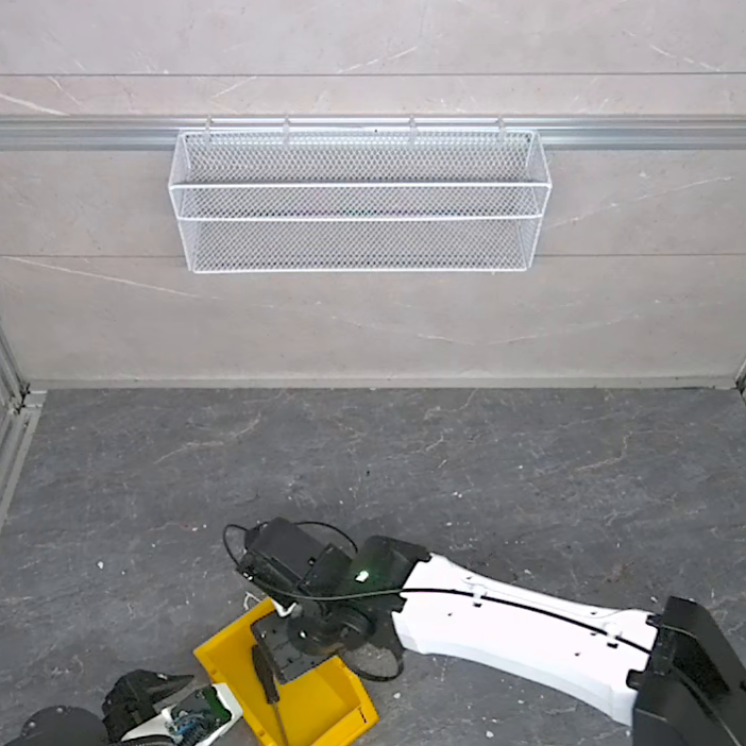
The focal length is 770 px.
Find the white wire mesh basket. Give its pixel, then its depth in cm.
(480, 195), 92.5 cm
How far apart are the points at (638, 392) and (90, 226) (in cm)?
86.0
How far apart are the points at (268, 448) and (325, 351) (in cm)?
19.1
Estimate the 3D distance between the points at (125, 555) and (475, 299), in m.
0.620
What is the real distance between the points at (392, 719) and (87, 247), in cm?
74.7
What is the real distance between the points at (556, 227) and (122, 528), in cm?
72.3
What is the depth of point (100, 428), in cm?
118.1
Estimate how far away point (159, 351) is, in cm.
122.0
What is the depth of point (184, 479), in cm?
111.7
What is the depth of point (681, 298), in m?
1.157
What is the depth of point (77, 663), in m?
0.936
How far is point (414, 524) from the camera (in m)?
1.067
